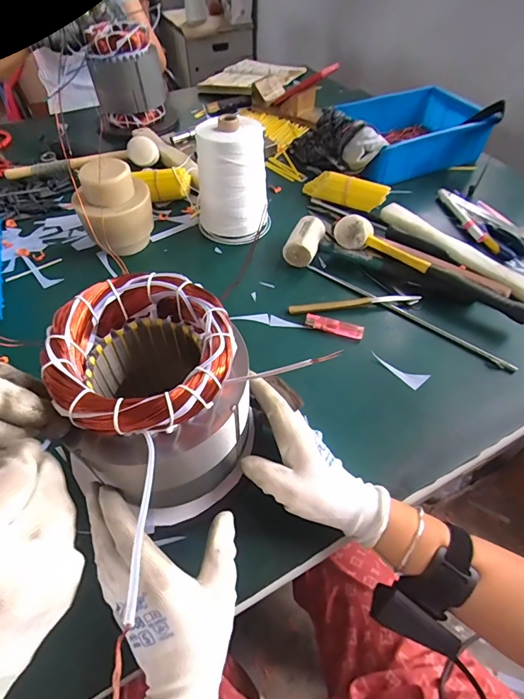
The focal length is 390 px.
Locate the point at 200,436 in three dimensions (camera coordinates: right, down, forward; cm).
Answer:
(-4.6, 6.5, 29.7)

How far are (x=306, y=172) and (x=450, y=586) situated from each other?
0.741 metres

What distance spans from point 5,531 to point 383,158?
774 millimetres

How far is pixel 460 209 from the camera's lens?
2.376 ft

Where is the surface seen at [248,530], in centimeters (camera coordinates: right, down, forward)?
(-1.3, 17.2, 38.2)

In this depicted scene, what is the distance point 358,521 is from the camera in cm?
33.9

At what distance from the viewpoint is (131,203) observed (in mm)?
579

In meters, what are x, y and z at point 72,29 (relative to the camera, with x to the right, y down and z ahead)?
(-0.415, -0.701, 0.827)

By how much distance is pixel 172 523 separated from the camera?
1.222 ft

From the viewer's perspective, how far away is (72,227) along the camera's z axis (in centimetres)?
68.6

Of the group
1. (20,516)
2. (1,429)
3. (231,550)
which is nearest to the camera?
(20,516)

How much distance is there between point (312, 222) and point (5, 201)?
0.574 meters

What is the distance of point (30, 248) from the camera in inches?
25.58

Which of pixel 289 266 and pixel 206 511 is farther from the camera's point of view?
pixel 289 266

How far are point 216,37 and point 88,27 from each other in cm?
188.7

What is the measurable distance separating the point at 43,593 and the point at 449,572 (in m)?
0.303

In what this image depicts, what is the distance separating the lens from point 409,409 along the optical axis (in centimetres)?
48.0

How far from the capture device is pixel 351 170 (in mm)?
778

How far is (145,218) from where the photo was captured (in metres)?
0.604

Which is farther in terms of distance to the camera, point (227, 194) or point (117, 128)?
point (117, 128)

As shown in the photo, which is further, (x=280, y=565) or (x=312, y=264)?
(x=312, y=264)

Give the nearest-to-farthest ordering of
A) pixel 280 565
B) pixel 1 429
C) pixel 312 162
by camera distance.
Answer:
pixel 1 429, pixel 280 565, pixel 312 162

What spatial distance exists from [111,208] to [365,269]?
1.280ft
